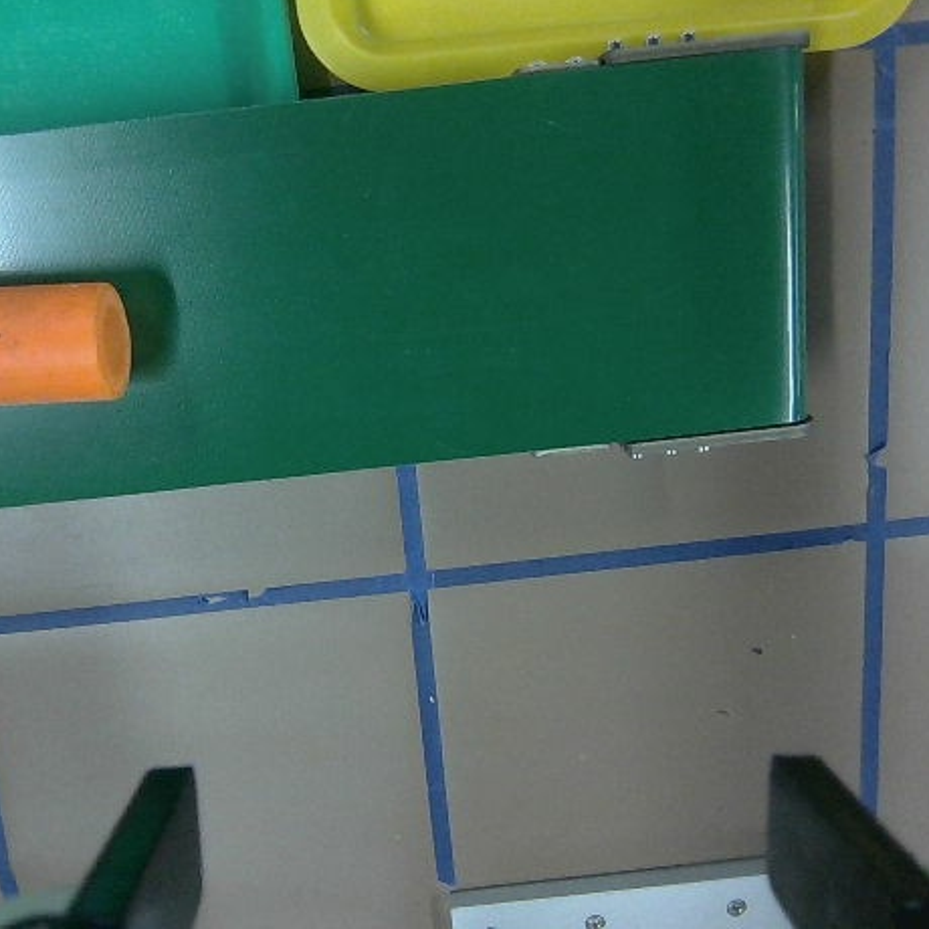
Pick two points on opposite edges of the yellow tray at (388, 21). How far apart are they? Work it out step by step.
Physical size ≈ 24.8 cm
Opposite edges: (301, 24), (889, 24)
Size in pixels = 889 − 301 = 588 px
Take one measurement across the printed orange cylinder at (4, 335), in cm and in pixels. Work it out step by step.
Physical size ≈ 4.5 cm
Opposite edges: (2, 286), (7, 405)
Size in pixels = √((7 − 2)² + (405 − 286)²) = 119 px
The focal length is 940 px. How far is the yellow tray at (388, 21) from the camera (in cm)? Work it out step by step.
Depth = focal length × physical size ÷ size in pixels = 940 × 24.8 ÷ 588 = 39.6 cm
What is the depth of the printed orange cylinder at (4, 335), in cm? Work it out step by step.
Depth = focal length × physical size ÷ size in pixels = 940 × 4.5 ÷ 119 = 35.5 cm
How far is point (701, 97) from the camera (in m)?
0.36
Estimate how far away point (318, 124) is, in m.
0.36
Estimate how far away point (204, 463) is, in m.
0.39
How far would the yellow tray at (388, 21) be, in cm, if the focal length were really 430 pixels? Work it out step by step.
Depth = focal length × physical size ÷ size in pixels = 430 × 24.8 ÷ 588 = 18.1 cm
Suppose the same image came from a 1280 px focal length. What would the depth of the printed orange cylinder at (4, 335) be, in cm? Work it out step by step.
Depth = focal length × physical size ÷ size in pixels = 1280 × 4.5 ÷ 119 = 48.4 cm
